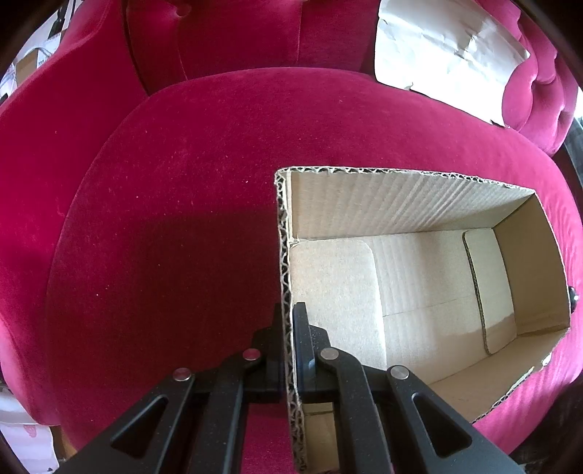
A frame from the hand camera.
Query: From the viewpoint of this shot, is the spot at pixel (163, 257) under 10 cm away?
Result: No.
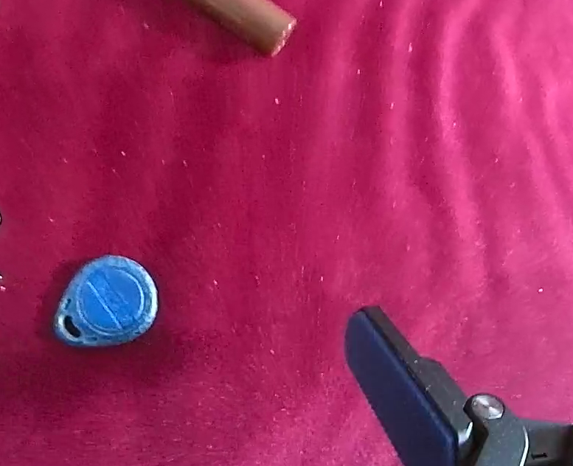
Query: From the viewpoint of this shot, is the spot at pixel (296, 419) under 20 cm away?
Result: Yes.
